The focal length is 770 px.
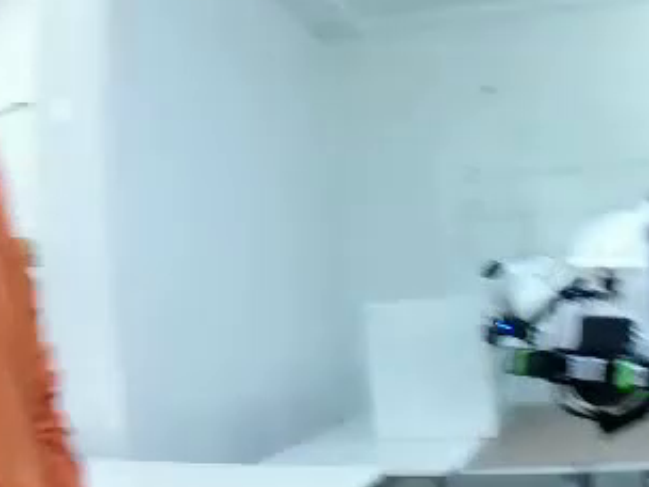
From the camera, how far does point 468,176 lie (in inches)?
120.71

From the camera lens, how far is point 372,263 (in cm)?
320.7

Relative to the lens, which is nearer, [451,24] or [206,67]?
[206,67]

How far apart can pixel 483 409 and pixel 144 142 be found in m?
1.206

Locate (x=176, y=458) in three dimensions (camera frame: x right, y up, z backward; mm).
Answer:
(-422, -598, -2097)

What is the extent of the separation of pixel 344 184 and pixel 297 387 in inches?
35.75

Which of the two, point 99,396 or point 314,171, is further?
point 314,171

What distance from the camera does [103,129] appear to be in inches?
76.97

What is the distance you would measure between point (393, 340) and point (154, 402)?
0.695 meters

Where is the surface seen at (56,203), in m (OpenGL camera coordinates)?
(-0.723, 0.109, -2.009)

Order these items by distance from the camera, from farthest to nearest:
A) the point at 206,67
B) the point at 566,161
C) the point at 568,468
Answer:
the point at 566,161, the point at 206,67, the point at 568,468

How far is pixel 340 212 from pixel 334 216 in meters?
0.044

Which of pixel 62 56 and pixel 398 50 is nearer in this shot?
pixel 62 56

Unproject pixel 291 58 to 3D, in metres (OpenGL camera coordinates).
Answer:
(-0.132, 0.712, -2.938)

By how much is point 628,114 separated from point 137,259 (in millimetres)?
1948

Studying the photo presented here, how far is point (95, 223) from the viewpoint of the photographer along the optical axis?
195.7cm

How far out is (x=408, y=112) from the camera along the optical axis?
313.0 centimetres

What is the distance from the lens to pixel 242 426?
7.913 ft

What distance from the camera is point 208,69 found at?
2416 millimetres

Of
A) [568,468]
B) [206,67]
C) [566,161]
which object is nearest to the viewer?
[568,468]

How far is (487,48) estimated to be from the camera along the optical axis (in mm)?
3012

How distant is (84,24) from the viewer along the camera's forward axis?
198.5cm

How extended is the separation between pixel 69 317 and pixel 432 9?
6.192 feet
